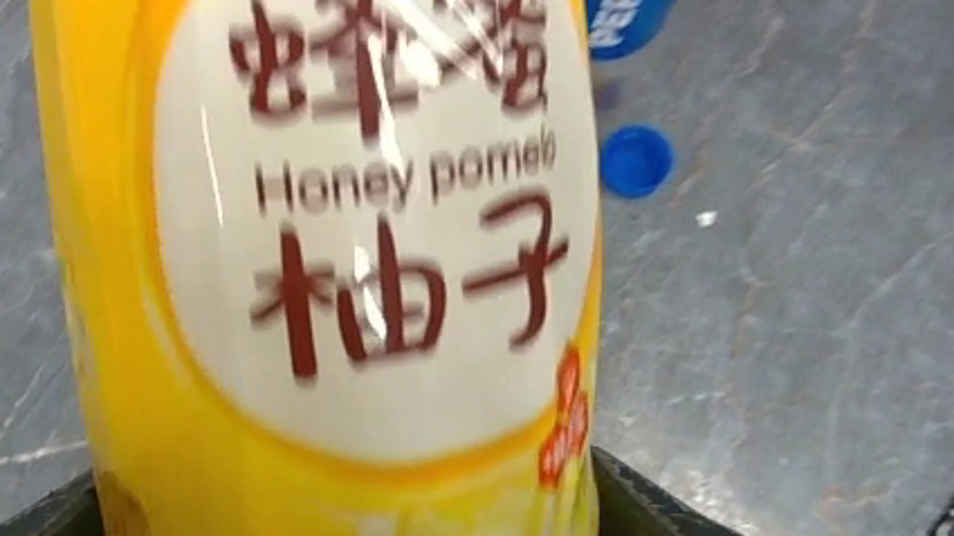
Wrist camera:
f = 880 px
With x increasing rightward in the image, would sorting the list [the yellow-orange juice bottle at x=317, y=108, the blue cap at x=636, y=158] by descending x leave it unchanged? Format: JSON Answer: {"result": "no"}
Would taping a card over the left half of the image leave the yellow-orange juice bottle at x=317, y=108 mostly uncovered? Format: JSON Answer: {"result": "no"}
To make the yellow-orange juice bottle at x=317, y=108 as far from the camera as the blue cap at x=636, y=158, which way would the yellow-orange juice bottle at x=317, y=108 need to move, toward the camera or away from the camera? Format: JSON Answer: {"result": "away from the camera"}
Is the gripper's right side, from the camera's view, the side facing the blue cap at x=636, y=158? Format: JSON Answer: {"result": "yes"}
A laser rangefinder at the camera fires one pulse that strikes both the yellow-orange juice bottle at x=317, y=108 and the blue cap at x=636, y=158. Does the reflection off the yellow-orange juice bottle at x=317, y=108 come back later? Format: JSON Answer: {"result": "no"}
